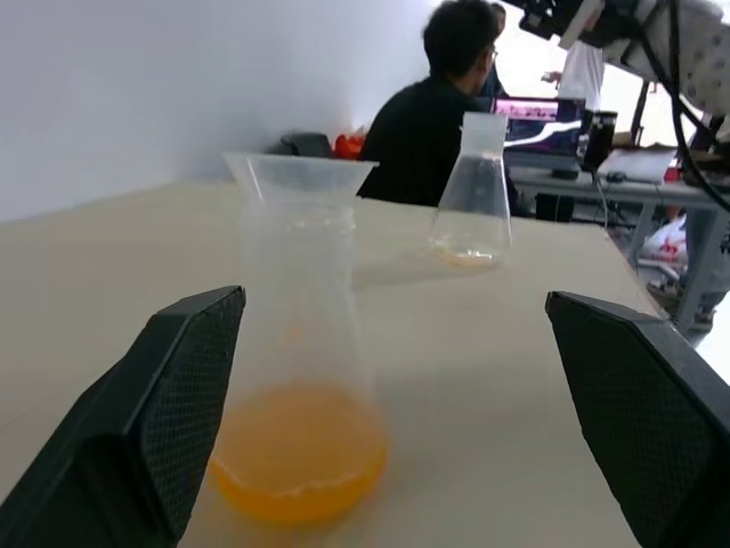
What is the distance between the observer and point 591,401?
8.3 centimetres

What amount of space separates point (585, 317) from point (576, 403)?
1.8 centimetres

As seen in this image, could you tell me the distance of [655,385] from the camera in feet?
0.215

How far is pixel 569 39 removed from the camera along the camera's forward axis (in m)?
0.328

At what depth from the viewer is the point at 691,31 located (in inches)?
11.76

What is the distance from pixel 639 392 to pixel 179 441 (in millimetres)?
70

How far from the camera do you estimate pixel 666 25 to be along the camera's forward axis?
0.305 metres

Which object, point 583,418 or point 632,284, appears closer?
point 583,418

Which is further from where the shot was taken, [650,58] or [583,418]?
[650,58]

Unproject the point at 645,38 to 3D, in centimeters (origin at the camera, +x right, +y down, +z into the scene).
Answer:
(19.6, -16.6, 31.2)

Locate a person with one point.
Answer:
[439,114]

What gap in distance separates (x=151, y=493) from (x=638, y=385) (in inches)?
2.87

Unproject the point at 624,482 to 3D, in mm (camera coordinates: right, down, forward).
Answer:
(42, 33, 72)

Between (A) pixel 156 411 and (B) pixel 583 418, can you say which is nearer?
(A) pixel 156 411

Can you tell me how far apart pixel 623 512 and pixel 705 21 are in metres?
0.353

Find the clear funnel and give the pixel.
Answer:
(299, 174)

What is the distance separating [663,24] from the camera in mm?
306

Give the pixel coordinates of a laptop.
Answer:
(536, 120)

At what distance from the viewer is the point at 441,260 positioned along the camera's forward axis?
1.663 feet

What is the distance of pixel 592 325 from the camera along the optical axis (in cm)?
8.3
